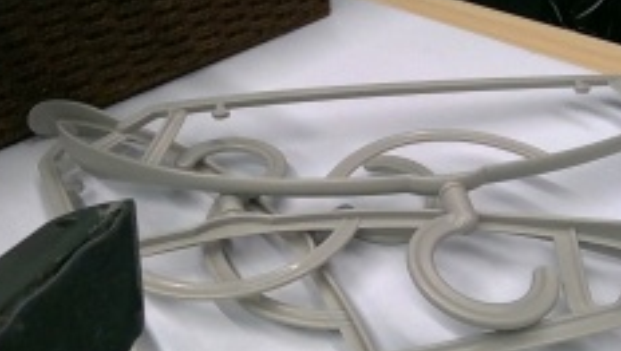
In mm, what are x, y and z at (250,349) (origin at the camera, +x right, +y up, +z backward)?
(-26, -77, -259)

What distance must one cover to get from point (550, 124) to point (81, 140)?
0.976 feet

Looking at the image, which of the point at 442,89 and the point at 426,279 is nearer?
the point at 426,279

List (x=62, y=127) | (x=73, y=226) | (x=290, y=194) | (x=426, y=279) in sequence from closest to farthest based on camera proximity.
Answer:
(x=73, y=226) → (x=426, y=279) → (x=290, y=194) → (x=62, y=127)

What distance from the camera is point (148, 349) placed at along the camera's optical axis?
26.6cm

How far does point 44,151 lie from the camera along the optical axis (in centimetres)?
40.6

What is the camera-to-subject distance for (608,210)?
0.981ft

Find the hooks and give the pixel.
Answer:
(456,210)

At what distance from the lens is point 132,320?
0.285 ft

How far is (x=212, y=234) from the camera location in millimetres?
290

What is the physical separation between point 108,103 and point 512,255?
0.311 metres

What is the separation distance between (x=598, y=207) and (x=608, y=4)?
150.9 centimetres

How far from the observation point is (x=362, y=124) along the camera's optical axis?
0.392m

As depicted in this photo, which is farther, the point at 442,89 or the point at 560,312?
the point at 442,89

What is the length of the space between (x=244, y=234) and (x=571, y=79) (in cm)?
24.9

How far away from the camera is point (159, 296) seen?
290 mm

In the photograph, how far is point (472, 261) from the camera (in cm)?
28.2

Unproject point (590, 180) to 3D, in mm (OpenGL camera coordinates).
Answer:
(159, -3, -319)
